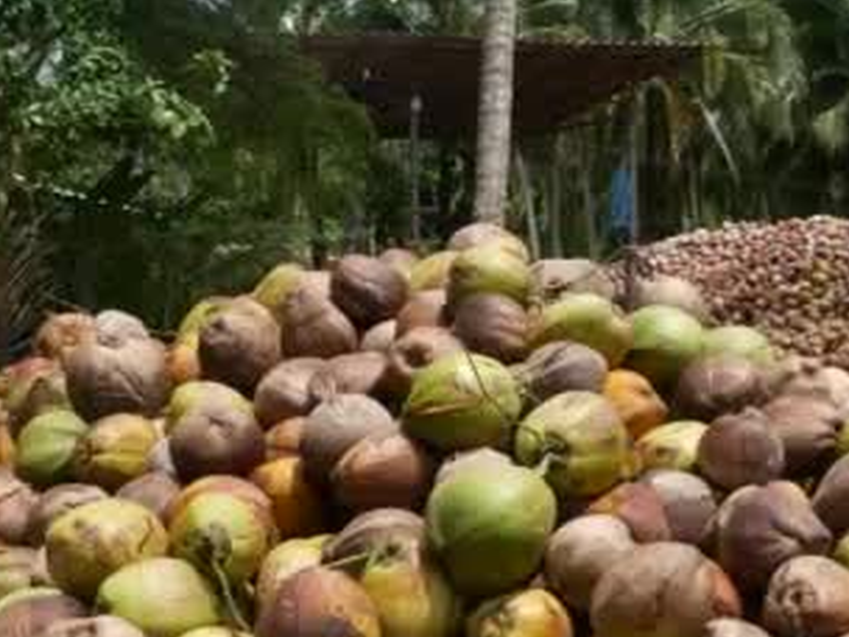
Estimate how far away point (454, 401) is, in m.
3.033
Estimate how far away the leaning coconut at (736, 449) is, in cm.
306.6
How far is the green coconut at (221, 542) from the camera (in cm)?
290.2
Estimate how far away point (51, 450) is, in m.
3.408
